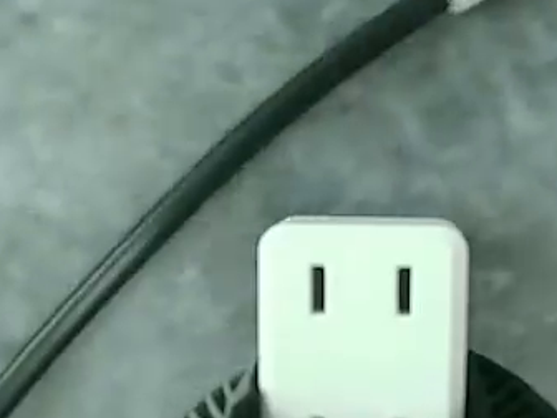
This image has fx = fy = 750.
- I want to know how far the white outlet socket at (365, 322) is from the camera.
(1) 23 cm
(2) 49 cm
(3) 5 cm
(4) 11 cm
- 4
- Estimate how far the spot at pixel (88, 284) lies from the spot at pixel (252, 93) in the physical scene.
(1) 2 cm
(2) 4 cm
(3) 9 cm
- 2
- What is the depth value of the spot at pixel (539, 362)?
(1) 62 cm
(2) 13 cm
(3) 136 cm
(4) 29 cm
- 2
- At what distance from the camera does the spot at pixel (88, 284) appear?
(1) 13 cm
(2) 21 cm
- 1
- So how far away from us is the spot at pixel (12, 160) in this picture?
(1) 21 cm
(2) 35 cm
(3) 13 cm
(4) 8 cm
- 3
- Kindly provide the distance between the white outlet socket at (365, 322) and the spot at pixel (302, 294). Use cm. No need to be exact.
- 1 cm
- Say the depth of the spot at pixel (184, 106).
(1) 6 cm
(2) 12 cm
- 2
- Quick check: how far is the spot at pixel (539, 362) from the spot at pixel (184, 106)?
(1) 8 cm
(2) 4 cm
- 1
